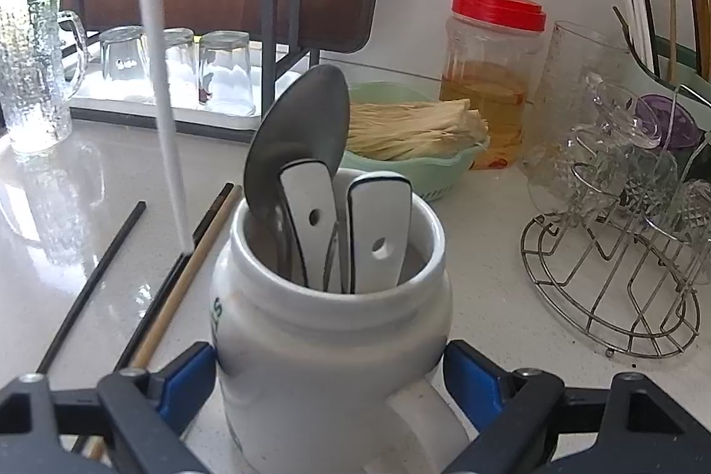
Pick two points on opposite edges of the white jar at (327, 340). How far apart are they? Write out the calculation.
Actual size: about 6.4 cm
Endpoints: (215, 344), (446, 337)
Size in the image = sqrt((446 - 215)^2 + (344 - 337)^2) = 231 px
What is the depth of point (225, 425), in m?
0.217
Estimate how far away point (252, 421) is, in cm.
13.5
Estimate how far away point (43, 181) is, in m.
0.375
